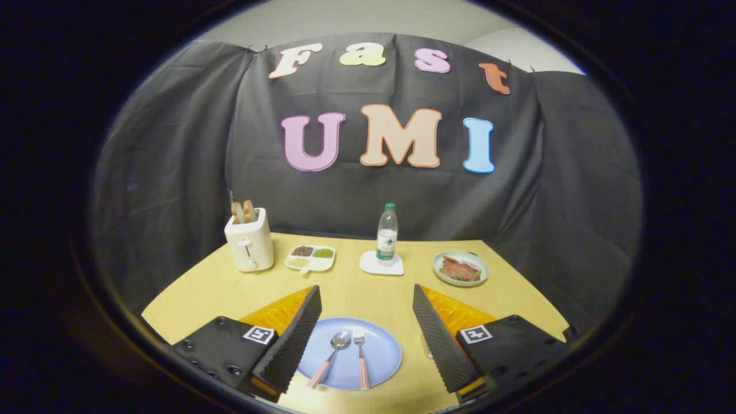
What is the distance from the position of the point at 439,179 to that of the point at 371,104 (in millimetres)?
472

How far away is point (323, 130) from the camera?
0.709 metres

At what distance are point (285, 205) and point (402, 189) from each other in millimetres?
543

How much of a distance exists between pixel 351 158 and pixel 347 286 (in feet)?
1.841

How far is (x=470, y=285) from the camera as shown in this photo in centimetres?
45.3

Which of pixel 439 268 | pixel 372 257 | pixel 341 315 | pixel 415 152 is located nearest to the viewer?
pixel 341 315

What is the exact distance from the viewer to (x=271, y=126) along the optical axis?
0.695m

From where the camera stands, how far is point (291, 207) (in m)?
0.826

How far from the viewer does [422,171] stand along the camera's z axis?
2.495 feet

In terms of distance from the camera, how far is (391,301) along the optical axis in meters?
0.427

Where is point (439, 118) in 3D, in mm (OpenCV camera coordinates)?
(294, -478, 675)

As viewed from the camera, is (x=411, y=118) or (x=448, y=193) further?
(x=448, y=193)

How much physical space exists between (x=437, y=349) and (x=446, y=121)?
0.872 metres

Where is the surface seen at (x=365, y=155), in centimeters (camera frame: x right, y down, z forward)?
(-2.0, -28.2, 74.6)

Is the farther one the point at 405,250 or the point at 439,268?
the point at 405,250

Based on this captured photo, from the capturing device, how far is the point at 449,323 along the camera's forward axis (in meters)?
0.079

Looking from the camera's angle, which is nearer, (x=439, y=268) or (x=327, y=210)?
(x=439, y=268)

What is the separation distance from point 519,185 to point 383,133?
738 millimetres

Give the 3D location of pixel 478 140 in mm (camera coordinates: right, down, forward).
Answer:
(493, -393, 696)

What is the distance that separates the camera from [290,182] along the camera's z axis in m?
0.787

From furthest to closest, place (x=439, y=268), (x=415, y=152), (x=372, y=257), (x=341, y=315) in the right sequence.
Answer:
(x=415, y=152)
(x=372, y=257)
(x=439, y=268)
(x=341, y=315)

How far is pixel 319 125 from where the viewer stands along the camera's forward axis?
702 mm

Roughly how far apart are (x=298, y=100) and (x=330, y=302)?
0.906 m
